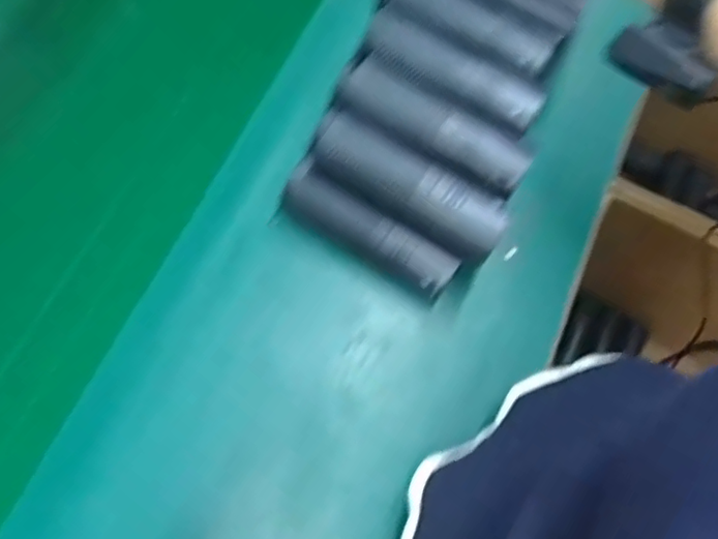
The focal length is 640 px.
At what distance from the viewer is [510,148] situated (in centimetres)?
50.5

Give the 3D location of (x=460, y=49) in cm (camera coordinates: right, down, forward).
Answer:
(9.0, -19.5, 55.1)

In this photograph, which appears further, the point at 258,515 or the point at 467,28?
the point at 258,515

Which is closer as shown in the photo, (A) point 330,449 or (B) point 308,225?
(B) point 308,225

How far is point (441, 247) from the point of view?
532 millimetres

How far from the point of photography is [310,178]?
539mm

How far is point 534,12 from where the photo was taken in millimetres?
569

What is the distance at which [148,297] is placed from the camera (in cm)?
68.4

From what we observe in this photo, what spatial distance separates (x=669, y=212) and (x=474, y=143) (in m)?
0.603

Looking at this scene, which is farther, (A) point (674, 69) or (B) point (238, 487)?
(B) point (238, 487)

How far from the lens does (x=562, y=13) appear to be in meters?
0.566

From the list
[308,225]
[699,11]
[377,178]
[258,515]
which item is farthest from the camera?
[258,515]

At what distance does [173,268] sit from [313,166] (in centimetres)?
23.7

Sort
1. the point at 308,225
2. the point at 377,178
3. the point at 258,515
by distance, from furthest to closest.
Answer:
the point at 258,515
the point at 308,225
the point at 377,178

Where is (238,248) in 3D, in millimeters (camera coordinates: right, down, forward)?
(-128, -23, 688)

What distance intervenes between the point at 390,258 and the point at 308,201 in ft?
0.284

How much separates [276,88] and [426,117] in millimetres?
186

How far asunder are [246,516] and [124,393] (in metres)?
0.173

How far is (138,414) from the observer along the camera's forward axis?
2.166 ft

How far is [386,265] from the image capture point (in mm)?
564

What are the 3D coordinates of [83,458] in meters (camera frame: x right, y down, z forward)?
(-0.261, 0.179, 0.629)

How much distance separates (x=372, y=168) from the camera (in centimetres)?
51.3

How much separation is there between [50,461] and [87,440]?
35 mm
